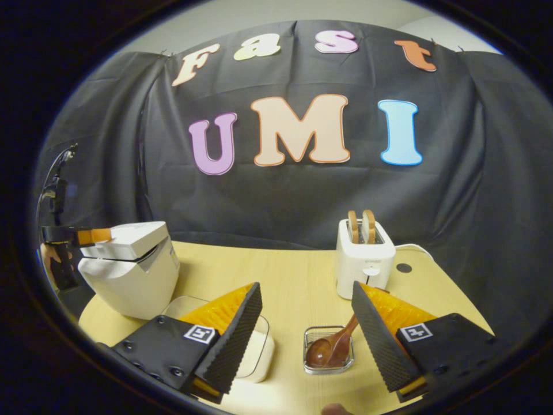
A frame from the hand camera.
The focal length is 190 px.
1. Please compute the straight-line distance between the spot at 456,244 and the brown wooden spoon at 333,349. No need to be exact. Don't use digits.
eighty-one centimetres
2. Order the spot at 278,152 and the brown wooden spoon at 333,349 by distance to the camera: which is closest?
the brown wooden spoon at 333,349
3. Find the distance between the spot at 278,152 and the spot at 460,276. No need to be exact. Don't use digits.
one hundred fourteen centimetres
